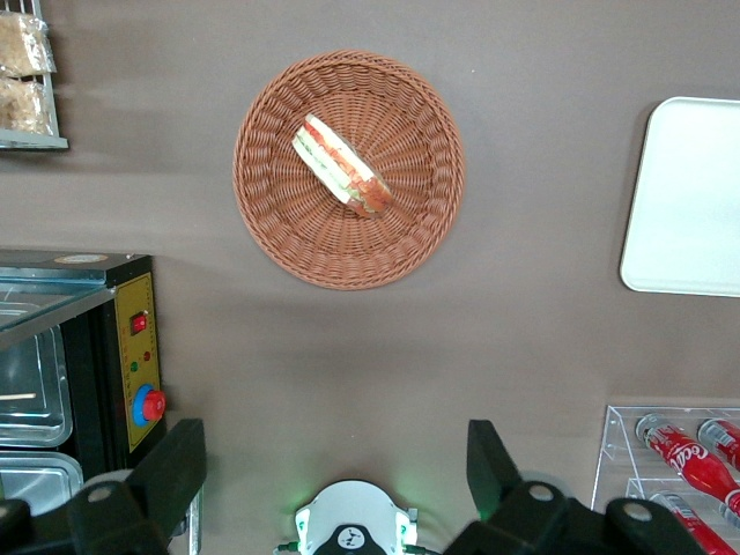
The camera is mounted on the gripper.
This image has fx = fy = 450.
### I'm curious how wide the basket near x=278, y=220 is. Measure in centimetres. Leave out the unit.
29.0

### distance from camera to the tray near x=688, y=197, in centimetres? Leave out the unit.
62.1

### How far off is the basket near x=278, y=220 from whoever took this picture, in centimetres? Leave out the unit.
61.5

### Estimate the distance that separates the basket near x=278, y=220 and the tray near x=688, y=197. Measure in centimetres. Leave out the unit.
57.1

